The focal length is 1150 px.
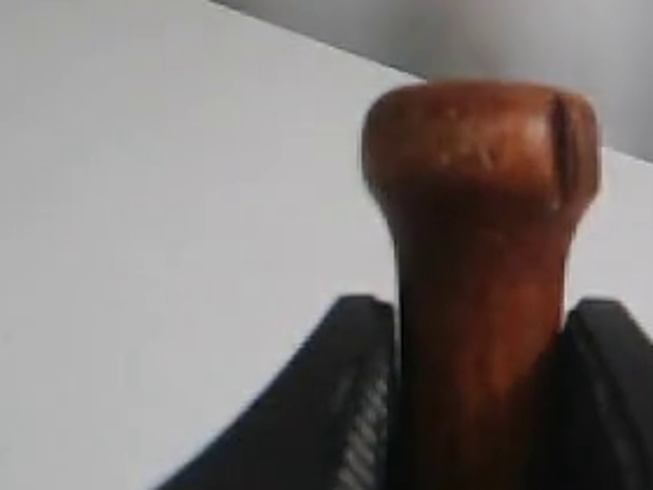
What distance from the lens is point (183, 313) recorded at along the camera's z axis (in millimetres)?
447

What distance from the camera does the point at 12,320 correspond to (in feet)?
1.44

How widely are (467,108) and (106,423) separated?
30.1cm

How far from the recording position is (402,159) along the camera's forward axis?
11.0cm

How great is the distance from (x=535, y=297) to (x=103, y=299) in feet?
1.17

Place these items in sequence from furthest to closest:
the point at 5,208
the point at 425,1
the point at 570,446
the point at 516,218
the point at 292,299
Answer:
the point at 425,1 → the point at 5,208 → the point at 292,299 → the point at 516,218 → the point at 570,446

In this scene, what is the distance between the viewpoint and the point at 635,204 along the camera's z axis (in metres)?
0.54

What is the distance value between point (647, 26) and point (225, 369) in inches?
13.81

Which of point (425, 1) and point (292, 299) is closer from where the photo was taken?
point (292, 299)

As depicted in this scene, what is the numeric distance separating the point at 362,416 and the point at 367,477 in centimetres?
1.1

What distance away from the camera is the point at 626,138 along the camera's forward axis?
26.38 inches

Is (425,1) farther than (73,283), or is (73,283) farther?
(425,1)

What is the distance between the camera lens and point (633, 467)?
0.08m

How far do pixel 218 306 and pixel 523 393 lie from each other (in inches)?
14.29

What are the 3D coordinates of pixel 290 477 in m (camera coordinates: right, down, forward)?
(-0.002, 0.016, 0.083)

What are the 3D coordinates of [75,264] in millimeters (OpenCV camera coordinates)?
(-98, 7, 476)

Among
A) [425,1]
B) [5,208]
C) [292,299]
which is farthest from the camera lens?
[425,1]

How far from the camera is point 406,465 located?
84mm

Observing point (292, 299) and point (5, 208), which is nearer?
point (292, 299)

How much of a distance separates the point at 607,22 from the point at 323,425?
23.62 inches

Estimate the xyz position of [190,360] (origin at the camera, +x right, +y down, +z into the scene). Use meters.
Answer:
(-0.047, 0.040, 0.420)

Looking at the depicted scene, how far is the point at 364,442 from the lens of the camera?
88 millimetres

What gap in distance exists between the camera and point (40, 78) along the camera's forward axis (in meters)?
0.65
